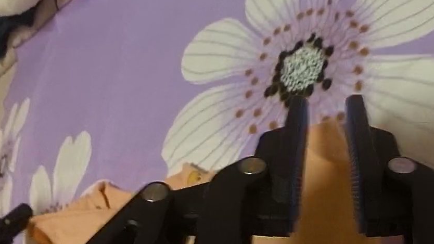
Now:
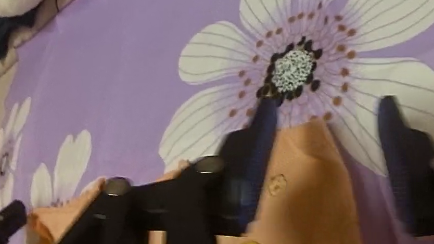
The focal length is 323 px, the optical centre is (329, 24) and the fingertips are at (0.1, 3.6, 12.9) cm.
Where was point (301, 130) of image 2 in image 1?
[314, 131]
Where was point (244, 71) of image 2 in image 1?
[251, 69]
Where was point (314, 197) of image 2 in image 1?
[328, 202]
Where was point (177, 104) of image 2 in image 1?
[181, 104]
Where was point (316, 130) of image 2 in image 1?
[330, 131]
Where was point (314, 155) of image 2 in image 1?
[328, 157]
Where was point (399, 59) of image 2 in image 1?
[415, 56]
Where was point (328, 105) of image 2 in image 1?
[341, 104]
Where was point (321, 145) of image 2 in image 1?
[336, 147]
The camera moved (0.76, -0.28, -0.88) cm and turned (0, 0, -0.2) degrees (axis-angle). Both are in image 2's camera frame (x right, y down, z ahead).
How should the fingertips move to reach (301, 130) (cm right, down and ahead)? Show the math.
In image 1: (314, 131)
Lens distortion: small
Without the rotation = (314, 131) rotated by (0, 0, 0.2) degrees = (314, 131)
Disparity in x = 314 - 301 = 13 px
Pixels from centre = 314 - 329 = -15 px
Depth = (focal length × move right - pixels from centre × move ahead) / disparity = (323 × 0.76 - (-15) × (-0.88)) / 13 = (245.48 - 13.2) / 13 = 232.28 / 13 = 17.9 cm
Right of the camera ≈ -1.6 cm
Down from the camera ≈ 6.1 cm
Offset = (right, down, depth) - fingertips = (-1.6, 6.1, 17.9) - (0.1, 3.6, 12.9) = (-1.7, 2.5, 5.0) cm
Is that point where the fingertips would close? no
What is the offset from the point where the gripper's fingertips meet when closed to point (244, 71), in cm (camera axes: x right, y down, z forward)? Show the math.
In image 1: (251, 69)
Lens distortion: small
Without the rotation = (251, 69) rotated by (0, 0, 0.2) degrees = (251, 69)
Disparity in x = 251 - 244 = 7 px, too small to triangulate
Depth by eye ≈ 23.8 cm
Right of the camera ≈ -6.5 cm
Down from the camera ≈ 3.6 cm
Offset = (right, down, depth) - fingertips = (-6.5, 3.6, 23.8) - (0.1, 3.6, 12.9) = (-6.6, 0.0, 10.9) cm
Is that point where the fingertips would close? no
